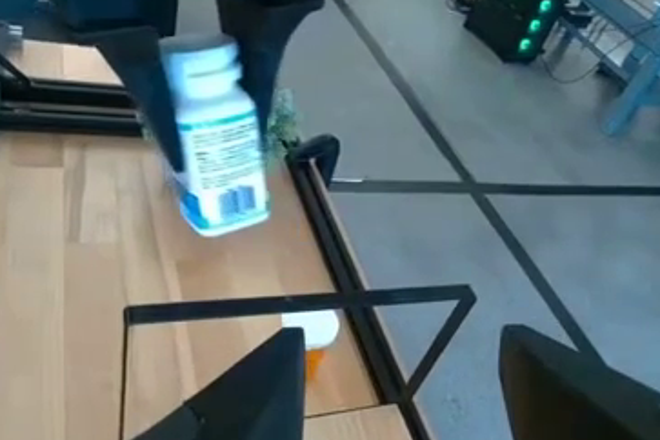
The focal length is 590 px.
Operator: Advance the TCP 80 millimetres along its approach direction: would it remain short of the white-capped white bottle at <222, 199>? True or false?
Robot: true
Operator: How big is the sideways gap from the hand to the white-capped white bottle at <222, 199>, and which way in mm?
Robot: left: 71 millimetres
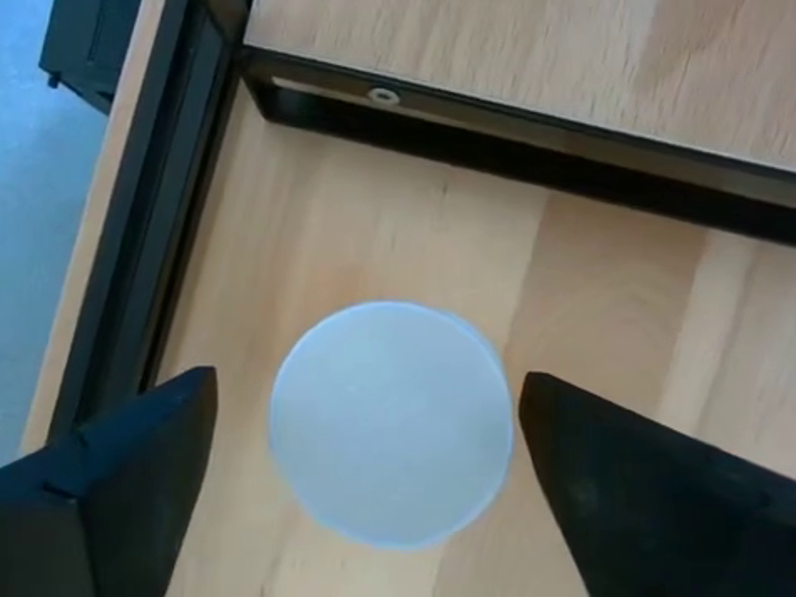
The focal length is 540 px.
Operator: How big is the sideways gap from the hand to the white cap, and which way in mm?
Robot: right: 2 millimetres
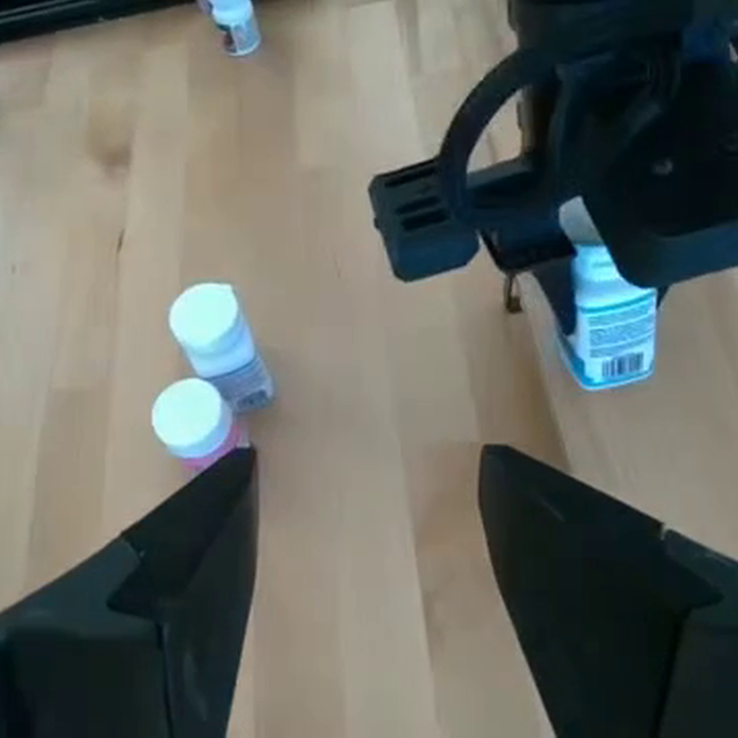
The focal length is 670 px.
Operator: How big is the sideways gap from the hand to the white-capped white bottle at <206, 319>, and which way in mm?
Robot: left: 70 millimetres
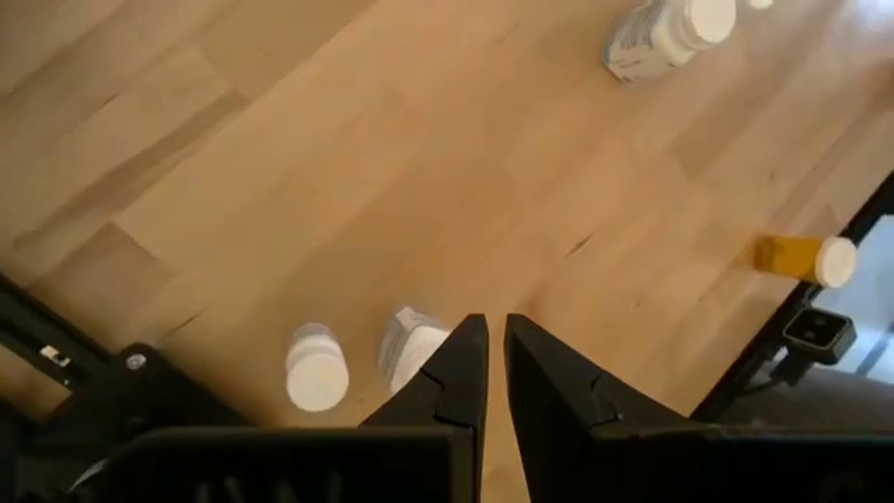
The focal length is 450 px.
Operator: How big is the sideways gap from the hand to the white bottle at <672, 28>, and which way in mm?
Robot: right: 142 millimetres
